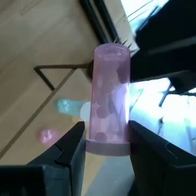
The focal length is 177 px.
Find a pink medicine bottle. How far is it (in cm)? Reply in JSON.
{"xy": [110, 93], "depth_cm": 11.6}
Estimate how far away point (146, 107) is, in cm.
264.7
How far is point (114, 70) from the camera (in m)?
0.119
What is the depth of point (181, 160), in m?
0.061
